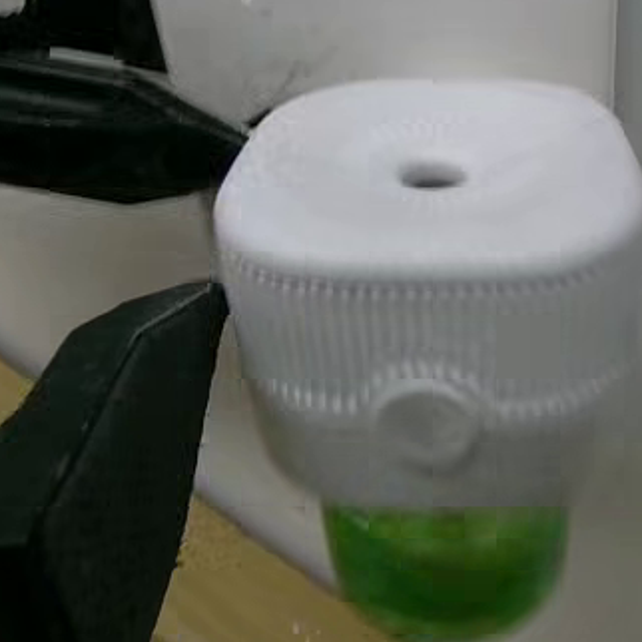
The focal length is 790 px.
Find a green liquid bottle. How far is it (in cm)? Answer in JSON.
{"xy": [435, 577], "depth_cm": 10.1}
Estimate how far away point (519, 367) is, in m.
0.084
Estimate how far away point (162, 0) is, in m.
0.135
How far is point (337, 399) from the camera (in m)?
0.087
